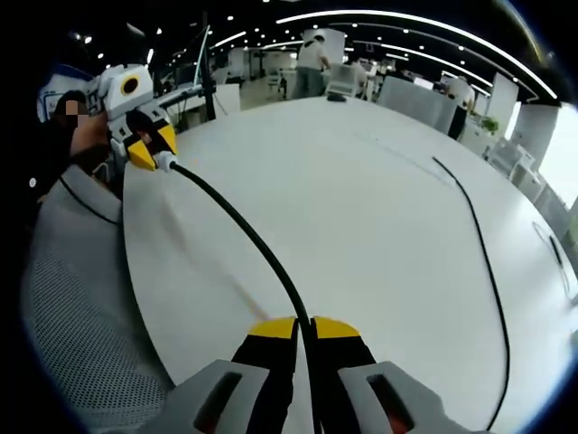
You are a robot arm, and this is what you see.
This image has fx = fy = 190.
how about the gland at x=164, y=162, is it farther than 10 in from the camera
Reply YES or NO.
NO
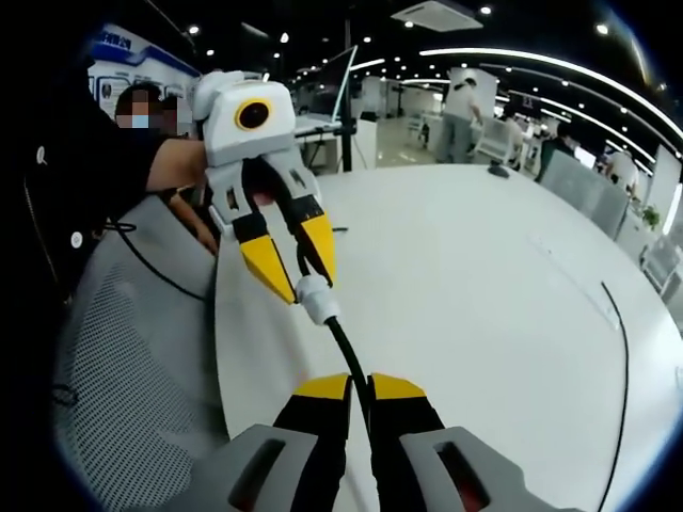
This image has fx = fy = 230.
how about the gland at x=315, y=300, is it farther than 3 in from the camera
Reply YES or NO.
YES
